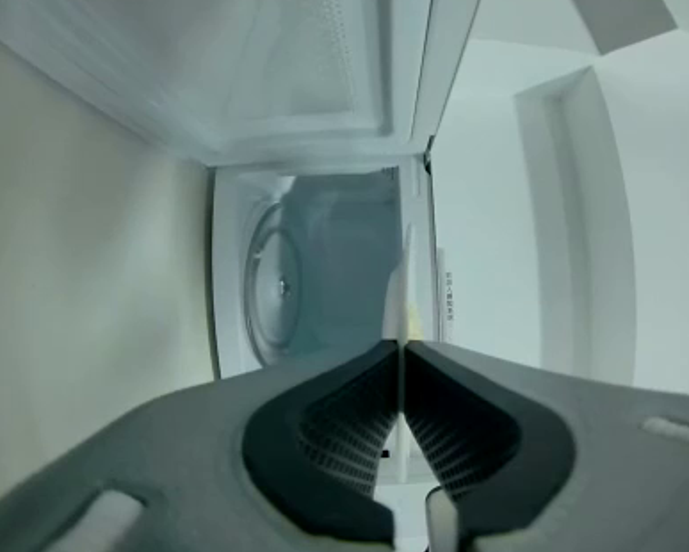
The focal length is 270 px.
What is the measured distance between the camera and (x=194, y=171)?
27.2cm

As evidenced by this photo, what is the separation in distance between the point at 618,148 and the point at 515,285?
40.1 cm

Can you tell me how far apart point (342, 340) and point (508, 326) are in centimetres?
38.5

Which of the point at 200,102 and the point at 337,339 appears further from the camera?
the point at 337,339

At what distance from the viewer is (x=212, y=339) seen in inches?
12.62

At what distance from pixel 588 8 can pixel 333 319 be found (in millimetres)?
957

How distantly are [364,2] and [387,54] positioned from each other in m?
0.034

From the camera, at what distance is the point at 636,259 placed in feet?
1.172

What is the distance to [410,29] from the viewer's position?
0.088 meters

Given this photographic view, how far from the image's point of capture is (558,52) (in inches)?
12.61

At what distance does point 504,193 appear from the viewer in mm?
542

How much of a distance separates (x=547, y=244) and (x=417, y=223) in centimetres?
50.3

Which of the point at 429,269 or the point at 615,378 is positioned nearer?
the point at 429,269

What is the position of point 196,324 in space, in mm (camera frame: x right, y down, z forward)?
(-162, 57, 296)

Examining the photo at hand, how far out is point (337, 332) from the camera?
0.535 meters

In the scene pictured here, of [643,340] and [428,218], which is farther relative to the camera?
[643,340]

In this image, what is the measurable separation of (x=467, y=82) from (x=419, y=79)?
549 millimetres

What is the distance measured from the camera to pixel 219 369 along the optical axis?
31.2 centimetres

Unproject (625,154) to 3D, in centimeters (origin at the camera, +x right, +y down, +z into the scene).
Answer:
(59.5, -23.3, 33.5)

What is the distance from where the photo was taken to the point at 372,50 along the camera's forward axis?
11.0cm

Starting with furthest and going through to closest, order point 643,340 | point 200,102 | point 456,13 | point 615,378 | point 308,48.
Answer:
point 615,378 > point 643,340 > point 200,102 > point 308,48 > point 456,13

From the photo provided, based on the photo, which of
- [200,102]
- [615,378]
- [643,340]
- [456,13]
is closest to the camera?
[456,13]

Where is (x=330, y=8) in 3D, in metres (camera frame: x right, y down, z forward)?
(-0.014, -0.117, 0.085)
